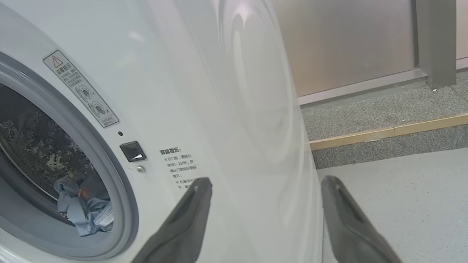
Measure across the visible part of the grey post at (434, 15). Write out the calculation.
Actual size ≈ 12.7 cm
Endpoints: (416, 16), (455, 15)
Apparent size = sqrt((455 - 416)^2 + (16 - 15)^2) = 39 px
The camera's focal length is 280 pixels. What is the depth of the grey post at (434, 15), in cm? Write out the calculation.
Distance from the camera = focal length * actual size / apparent size = 280 * 12.7 / 39 = 91.2 cm
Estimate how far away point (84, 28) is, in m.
0.220
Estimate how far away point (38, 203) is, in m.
0.493
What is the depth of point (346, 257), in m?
0.083
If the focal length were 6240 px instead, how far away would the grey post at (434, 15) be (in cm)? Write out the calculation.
Distance from the camera = focal length * actual size / apparent size = 6240 * 12.7 / 39 = 2032.0 cm
